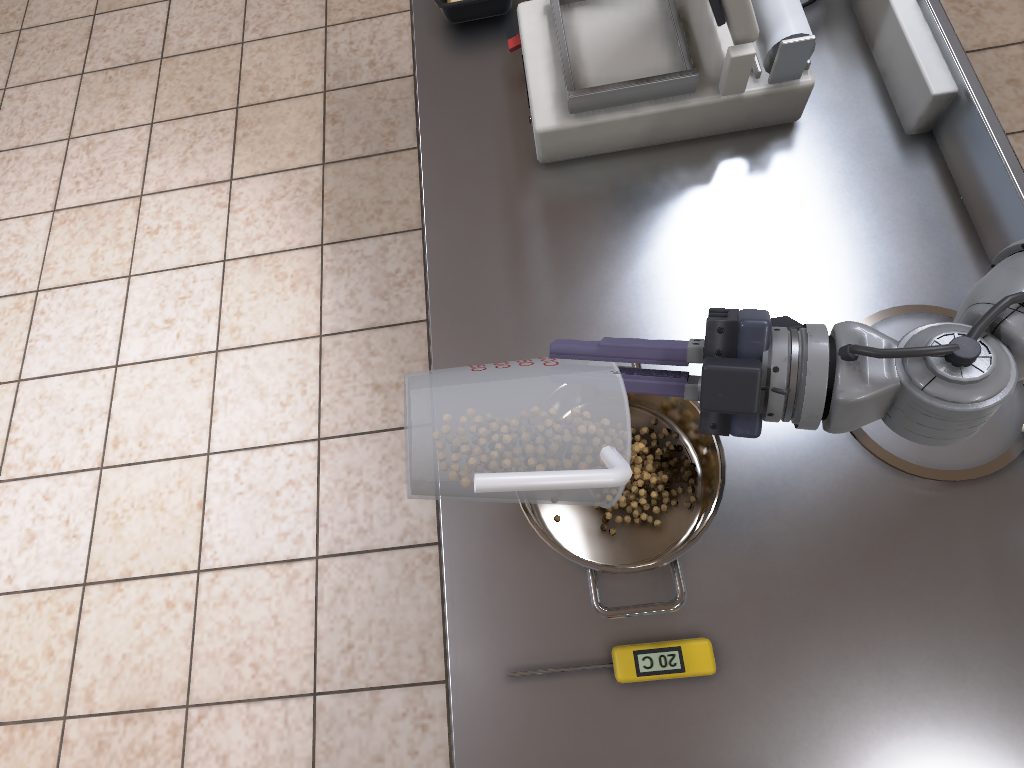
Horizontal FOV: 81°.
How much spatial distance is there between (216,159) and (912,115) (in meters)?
2.13

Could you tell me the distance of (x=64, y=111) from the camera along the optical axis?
91.88 inches

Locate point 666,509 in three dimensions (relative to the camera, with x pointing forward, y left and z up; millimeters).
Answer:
(658, -168, -137)

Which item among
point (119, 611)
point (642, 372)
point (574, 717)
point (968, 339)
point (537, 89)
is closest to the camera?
point (968, 339)

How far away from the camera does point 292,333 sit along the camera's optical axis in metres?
1.86

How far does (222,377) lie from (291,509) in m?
0.49

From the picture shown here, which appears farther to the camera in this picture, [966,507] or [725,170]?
[725,170]

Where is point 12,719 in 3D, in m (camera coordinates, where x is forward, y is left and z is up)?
(1.569, 1.297, -0.871)

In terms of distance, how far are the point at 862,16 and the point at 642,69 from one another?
13.48 inches

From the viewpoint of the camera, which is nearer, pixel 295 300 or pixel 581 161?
pixel 581 161

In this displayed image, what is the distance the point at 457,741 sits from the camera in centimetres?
61.8

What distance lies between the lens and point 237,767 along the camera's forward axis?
4.794ft

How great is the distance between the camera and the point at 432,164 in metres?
0.88

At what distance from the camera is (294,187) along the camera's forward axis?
2058mm

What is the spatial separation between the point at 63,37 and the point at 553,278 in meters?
2.86

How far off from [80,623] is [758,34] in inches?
79.66

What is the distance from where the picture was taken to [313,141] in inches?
83.38

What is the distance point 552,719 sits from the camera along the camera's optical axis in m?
0.61

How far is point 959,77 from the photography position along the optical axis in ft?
2.38

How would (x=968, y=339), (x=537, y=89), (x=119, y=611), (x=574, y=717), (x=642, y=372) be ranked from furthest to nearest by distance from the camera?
(x=119, y=611), (x=537, y=89), (x=574, y=717), (x=642, y=372), (x=968, y=339)

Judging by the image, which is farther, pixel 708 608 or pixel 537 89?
pixel 537 89

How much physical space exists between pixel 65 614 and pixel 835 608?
190.2cm

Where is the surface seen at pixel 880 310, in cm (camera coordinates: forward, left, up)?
(71.6, -43.7, 8.7)
